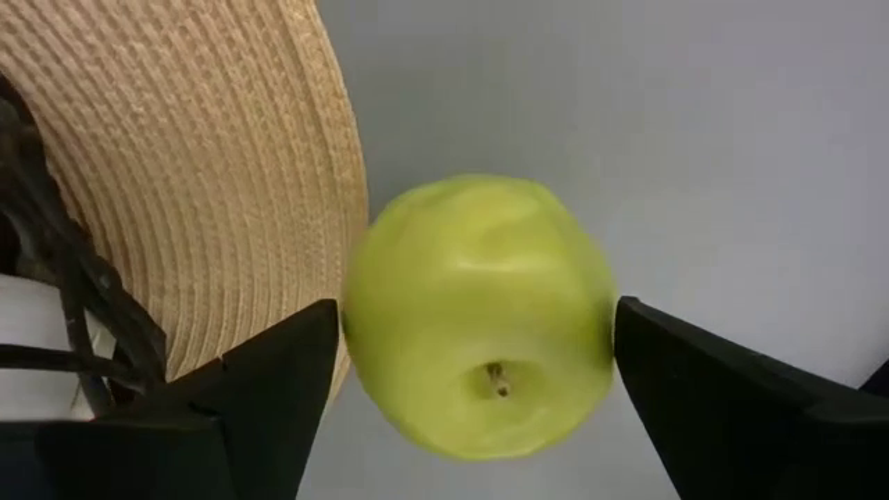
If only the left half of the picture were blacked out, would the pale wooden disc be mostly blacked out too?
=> yes
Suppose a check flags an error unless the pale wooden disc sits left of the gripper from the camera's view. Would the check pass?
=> yes
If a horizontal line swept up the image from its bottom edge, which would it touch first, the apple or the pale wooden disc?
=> the apple
